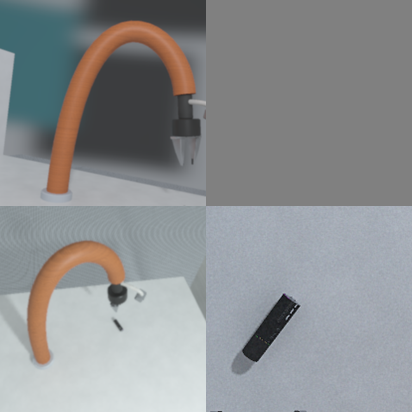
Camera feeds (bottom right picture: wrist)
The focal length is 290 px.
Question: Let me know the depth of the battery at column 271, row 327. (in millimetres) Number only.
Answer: 251

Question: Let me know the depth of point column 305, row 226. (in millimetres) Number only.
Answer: 257

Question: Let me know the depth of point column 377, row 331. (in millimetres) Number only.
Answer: 279

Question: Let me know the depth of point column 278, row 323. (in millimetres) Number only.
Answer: 251

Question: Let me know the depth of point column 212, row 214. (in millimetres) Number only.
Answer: 248

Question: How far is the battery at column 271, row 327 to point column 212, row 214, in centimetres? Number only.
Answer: 10.7

